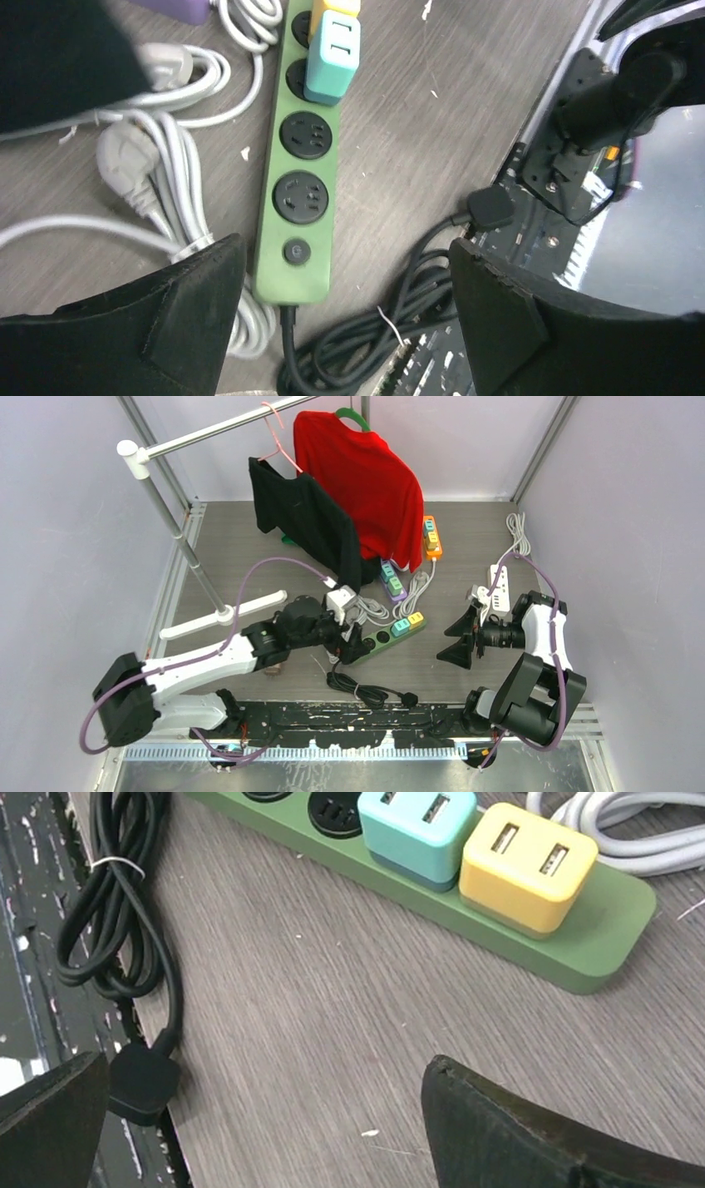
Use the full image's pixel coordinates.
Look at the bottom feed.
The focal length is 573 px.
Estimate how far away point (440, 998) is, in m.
0.272
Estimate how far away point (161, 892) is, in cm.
35.8
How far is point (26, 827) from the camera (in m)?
0.426
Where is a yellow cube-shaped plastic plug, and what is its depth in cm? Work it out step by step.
Pixel: (528, 873)
Edges: (466, 842), (577, 895)
Size in the image = sqrt((577 - 466)^2 + (895 - 842)^2) = 123 px
Physical size: about 4.1 cm
Distance = focal length * physical size / size in the image = 573 * 4.1 / 123 = 19.1 cm
